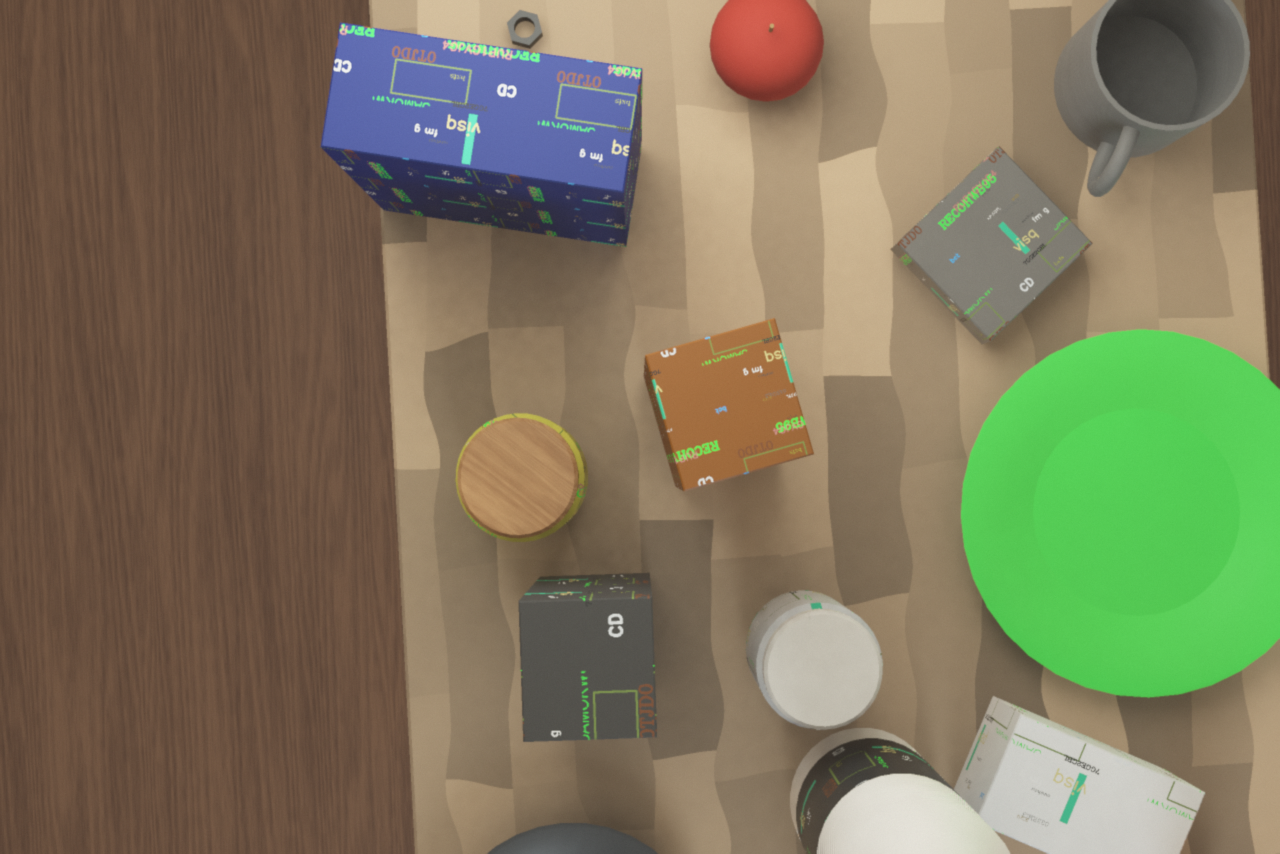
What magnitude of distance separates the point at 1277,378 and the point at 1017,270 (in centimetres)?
77.7

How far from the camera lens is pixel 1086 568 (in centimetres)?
103.7

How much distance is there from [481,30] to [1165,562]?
1.721 feet

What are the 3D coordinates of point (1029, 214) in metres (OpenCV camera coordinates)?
(0.230, -0.126, 1.017)

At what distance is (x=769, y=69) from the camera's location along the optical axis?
0.991m

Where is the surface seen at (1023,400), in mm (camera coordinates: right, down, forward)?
(229, -16, 1026)

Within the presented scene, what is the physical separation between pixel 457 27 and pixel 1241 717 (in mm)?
632

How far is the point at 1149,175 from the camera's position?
104.7cm

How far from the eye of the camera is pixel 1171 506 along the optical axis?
1.038 meters

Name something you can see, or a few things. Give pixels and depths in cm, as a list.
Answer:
- jar (521,477): 94.2 cm

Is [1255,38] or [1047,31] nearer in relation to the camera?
[1047,31]

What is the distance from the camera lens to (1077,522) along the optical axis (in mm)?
1038

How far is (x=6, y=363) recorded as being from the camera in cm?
168.0

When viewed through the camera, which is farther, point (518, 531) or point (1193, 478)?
point (1193, 478)

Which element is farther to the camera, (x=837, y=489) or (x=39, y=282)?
(x=39, y=282)

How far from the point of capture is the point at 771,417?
2.757 feet

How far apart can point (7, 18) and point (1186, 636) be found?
4.156 feet

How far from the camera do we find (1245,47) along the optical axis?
96.2 cm
